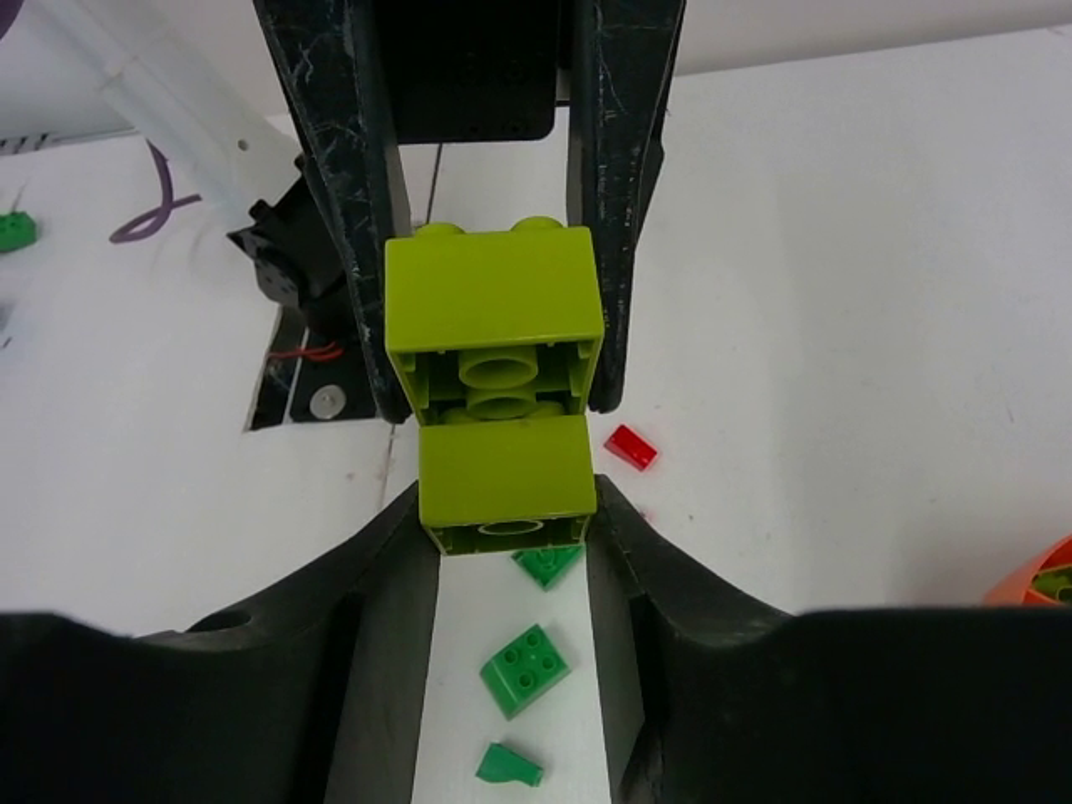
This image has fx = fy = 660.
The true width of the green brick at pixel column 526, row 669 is 4.6 centimetres.
